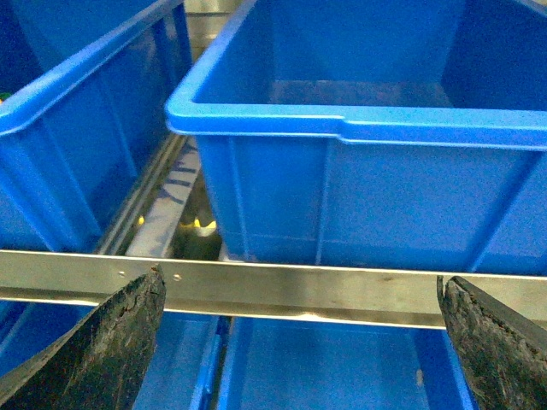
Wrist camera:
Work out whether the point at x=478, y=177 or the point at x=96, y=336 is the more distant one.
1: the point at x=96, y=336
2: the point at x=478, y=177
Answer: 2: the point at x=478, y=177
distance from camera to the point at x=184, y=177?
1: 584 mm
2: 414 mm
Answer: 2: 414 mm
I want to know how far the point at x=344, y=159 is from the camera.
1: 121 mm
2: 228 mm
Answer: 2: 228 mm
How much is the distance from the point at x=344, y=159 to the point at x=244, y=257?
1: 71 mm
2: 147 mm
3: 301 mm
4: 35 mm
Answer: 2: 147 mm
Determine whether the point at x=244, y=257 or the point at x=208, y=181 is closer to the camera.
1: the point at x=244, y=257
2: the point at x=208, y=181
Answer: 2: the point at x=208, y=181
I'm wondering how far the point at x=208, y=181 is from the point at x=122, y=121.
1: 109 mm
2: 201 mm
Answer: 2: 201 mm
